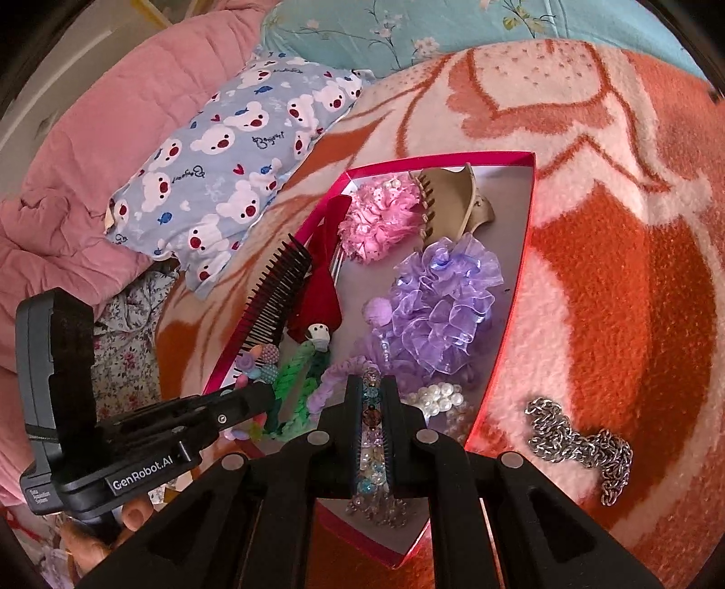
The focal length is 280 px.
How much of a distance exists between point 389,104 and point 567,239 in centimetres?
39.3

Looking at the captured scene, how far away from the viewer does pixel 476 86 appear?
0.281 meters

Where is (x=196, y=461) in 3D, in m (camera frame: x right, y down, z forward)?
(-0.078, 0.068, 0.096)

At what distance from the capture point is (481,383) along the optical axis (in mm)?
125

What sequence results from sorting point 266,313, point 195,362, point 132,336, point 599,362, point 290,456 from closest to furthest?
1. point 290,456
2. point 599,362
3. point 266,313
4. point 195,362
5. point 132,336

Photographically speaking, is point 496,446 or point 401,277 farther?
point 401,277

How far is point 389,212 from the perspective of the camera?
0.703 ft

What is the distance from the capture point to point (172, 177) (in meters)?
0.334

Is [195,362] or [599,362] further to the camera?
[195,362]

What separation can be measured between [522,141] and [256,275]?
34.3cm

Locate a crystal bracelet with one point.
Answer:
(373, 415)

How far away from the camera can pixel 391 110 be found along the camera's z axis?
371 millimetres

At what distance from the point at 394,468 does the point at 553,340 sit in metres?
0.120

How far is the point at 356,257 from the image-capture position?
9.13 inches

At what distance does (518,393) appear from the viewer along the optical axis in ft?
0.430

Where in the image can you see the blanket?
[612,281]

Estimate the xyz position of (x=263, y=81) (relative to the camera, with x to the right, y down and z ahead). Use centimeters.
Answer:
(-19.7, -43.1, 36.4)

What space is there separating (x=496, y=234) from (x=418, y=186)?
0.079 m

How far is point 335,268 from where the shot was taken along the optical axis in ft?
0.758
